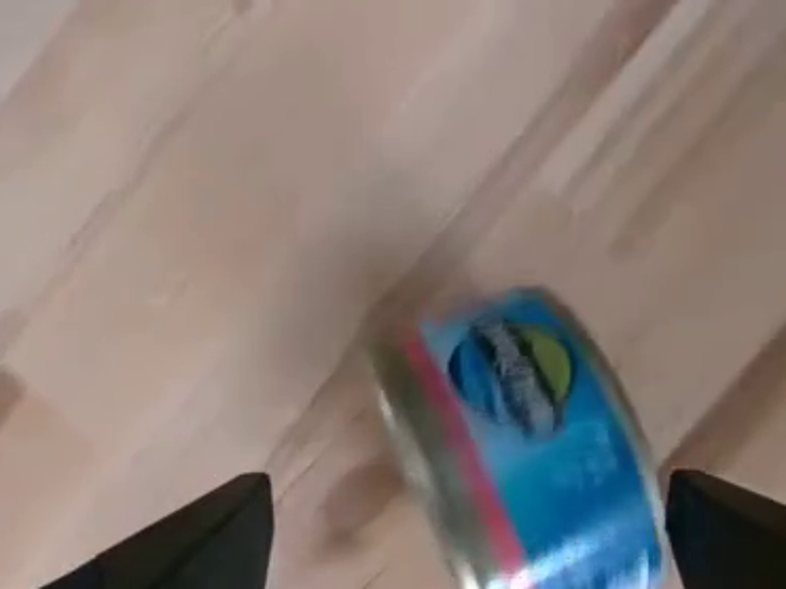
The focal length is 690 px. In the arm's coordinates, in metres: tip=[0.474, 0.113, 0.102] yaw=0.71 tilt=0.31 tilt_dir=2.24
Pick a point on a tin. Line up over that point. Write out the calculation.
Tin: pixel (528, 477)
Where the gripper would land: (446, 427)
Offset right in the image ~ 0.013 m
Offset up in the image ~ -0.003 m
Image right, in the arm's axes = (cos(yaw), sin(yaw)) = (cos(0.71), sin(0.71)) = (0.758, 0.652)
Image up, in the arm's axes = (-sin(yaw), cos(yaw)) = (-0.652, 0.758)
Move = offset right * image right + offset up * image up = 0.013 * (0.758, 0.652) + (-0.003) * (-0.652, 0.758) = (0.012, 0.006) m
New position = tip + move = (0.474, 0.113) + (0.012, 0.006) = (0.486, 0.119) m
Distance to move = sqrt(0.012**2 + 0.006**2) = 0.013 m
Lined up already (within 0.02 m)? 0.013 < 0.02, so yes
